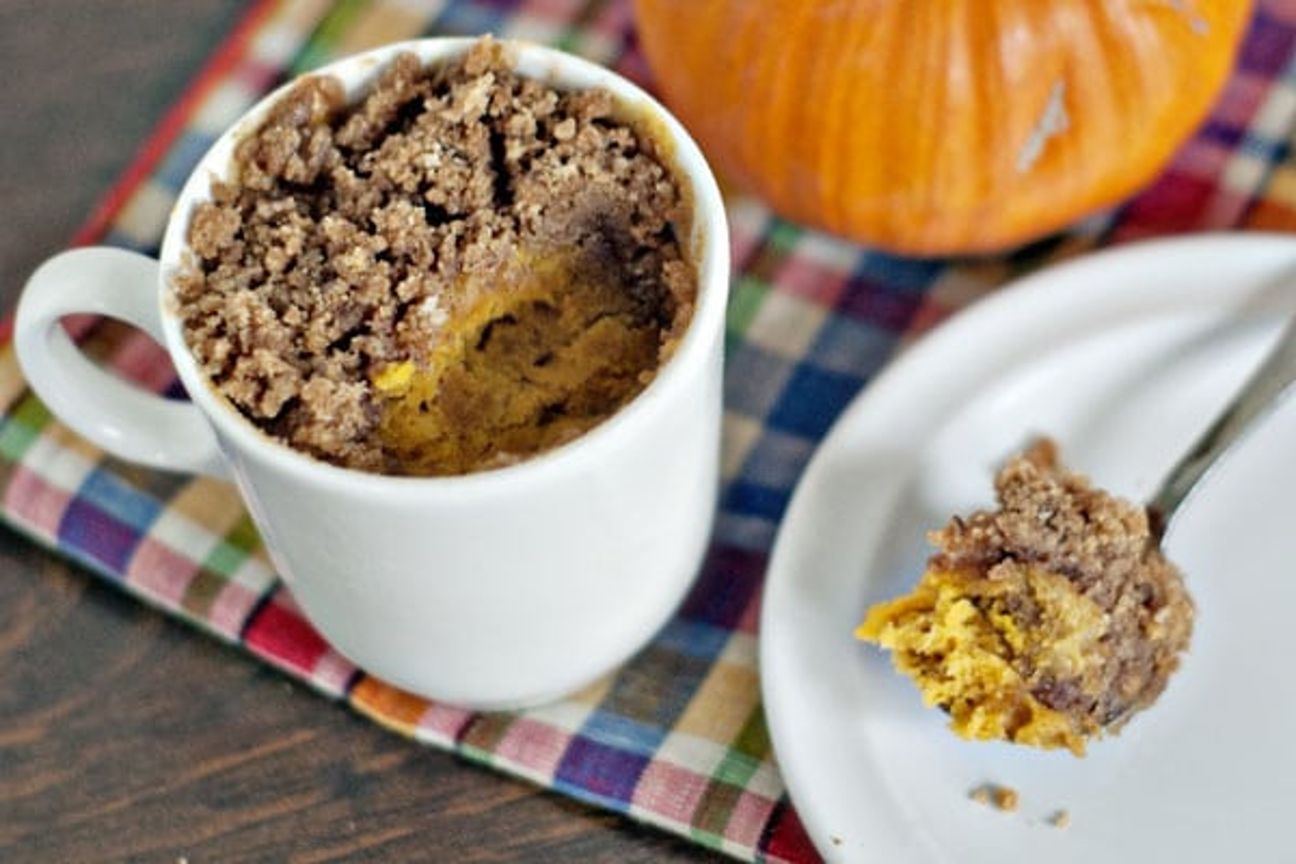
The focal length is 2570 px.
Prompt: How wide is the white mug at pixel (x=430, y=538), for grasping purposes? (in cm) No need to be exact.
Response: 9 cm

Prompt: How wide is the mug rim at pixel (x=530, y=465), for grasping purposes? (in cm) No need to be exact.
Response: 8 cm

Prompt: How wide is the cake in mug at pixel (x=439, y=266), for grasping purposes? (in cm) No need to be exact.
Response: 7 cm

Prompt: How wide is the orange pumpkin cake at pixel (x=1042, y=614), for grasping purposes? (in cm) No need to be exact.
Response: 4 cm

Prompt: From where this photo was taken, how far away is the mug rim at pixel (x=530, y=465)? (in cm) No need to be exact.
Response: The depth is 35 cm.

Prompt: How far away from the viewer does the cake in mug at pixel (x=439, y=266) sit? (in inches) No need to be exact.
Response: Somewhere near 15 in.

